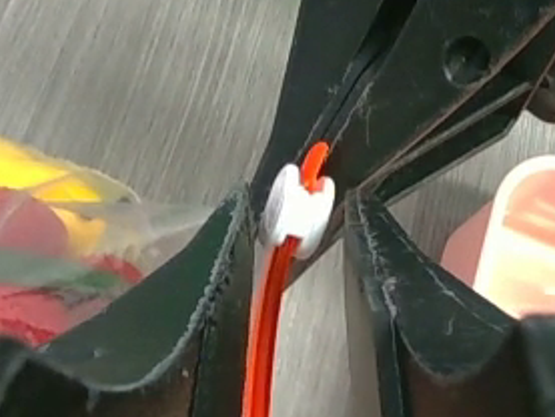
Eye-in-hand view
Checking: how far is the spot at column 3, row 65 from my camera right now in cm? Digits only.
36.9

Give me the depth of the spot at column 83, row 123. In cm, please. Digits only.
36.9

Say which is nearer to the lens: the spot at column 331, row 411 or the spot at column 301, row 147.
spot at column 301, row 147

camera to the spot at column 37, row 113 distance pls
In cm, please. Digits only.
36.7

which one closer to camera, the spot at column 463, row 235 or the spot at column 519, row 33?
spot at column 519, row 33

